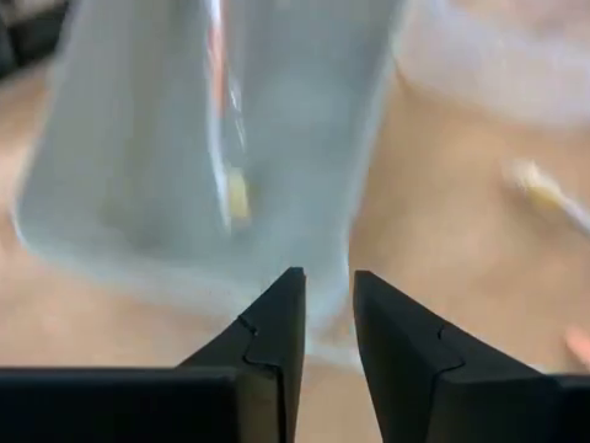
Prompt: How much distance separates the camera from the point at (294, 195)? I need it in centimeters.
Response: 24.0 cm

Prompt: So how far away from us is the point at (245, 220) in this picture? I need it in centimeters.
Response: 23.7 cm

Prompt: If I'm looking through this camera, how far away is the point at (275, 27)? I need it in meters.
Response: 0.248 m

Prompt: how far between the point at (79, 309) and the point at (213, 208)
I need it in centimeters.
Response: 9.9 cm

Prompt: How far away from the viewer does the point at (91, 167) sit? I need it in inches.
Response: 7.7 in

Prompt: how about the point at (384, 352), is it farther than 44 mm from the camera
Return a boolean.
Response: true

